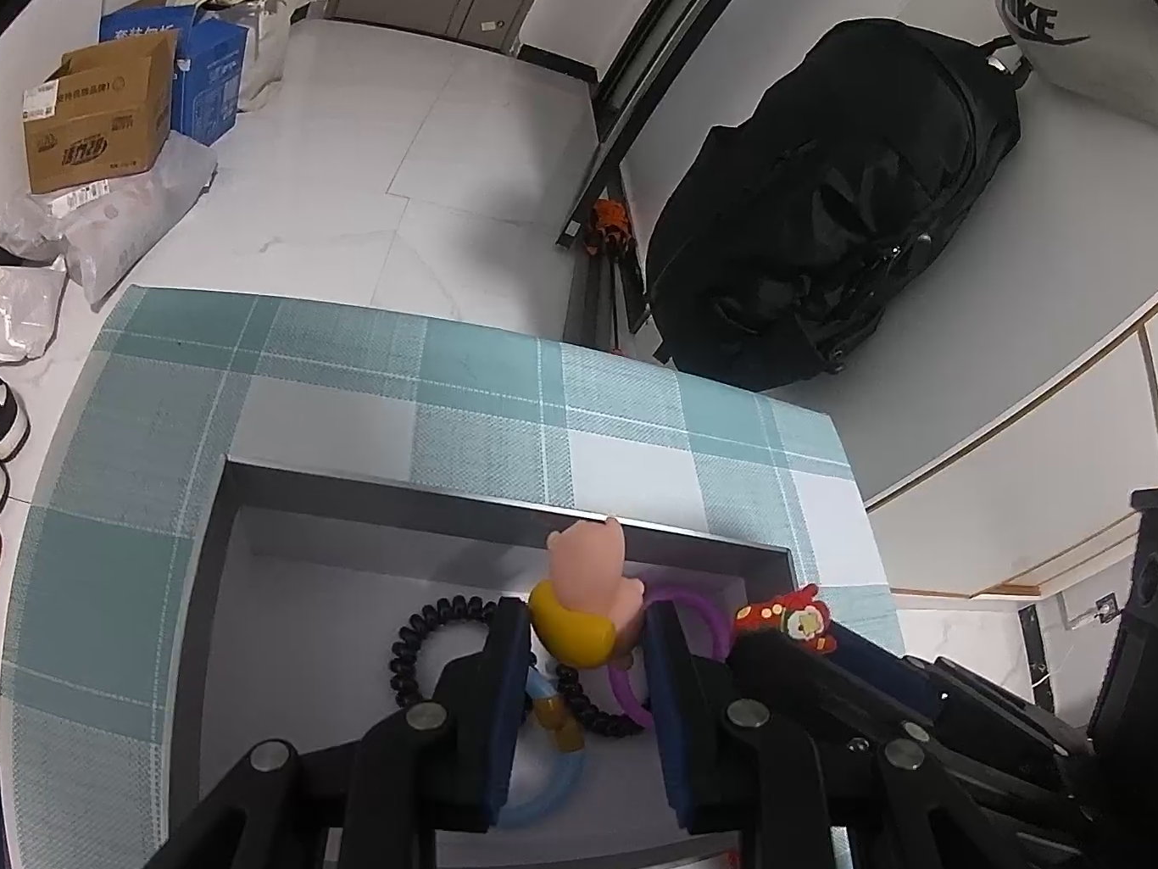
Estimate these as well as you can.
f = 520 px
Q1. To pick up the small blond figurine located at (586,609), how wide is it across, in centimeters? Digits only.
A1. 2.5

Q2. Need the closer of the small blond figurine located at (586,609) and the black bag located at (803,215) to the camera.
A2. small blond figurine

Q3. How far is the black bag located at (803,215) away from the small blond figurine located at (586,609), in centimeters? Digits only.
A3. 39.5

